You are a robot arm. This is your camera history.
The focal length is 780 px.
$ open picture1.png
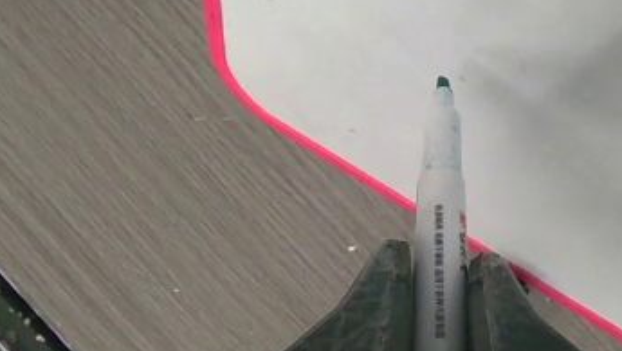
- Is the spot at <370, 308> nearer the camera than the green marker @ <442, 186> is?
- yep
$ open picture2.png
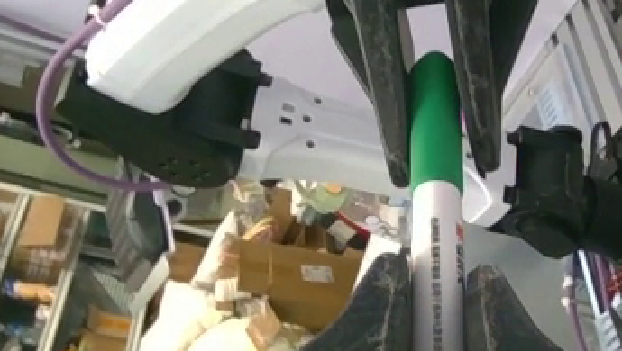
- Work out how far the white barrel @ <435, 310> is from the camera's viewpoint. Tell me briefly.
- It's about 127 mm away.
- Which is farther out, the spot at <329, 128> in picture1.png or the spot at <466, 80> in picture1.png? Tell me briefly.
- The spot at <329, 128> in picture1.png, by depth.
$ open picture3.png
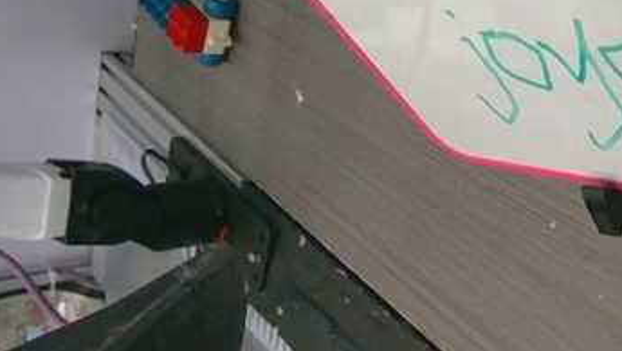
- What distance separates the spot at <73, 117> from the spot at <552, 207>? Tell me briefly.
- roughly 701 mm
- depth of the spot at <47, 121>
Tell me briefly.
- Approximately 979 mm.
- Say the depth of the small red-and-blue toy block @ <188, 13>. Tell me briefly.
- 694 mm.
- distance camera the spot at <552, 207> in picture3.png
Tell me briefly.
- Its depth is about 434 mm.
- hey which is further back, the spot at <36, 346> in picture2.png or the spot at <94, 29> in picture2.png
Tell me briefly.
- The spot at <36, 346> in picture2.png is farther.
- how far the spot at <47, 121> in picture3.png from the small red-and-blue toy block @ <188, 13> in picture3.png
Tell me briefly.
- Looks like 356 mm.
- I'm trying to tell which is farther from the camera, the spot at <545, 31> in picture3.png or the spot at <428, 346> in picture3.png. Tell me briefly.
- The spot at <428, 346> in picture3.png sits farther back.
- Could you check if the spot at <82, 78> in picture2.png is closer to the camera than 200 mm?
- nope
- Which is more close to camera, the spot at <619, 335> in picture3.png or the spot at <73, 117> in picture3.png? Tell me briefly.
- The spot at <619, 335> in picture3.png is closer to the camera.
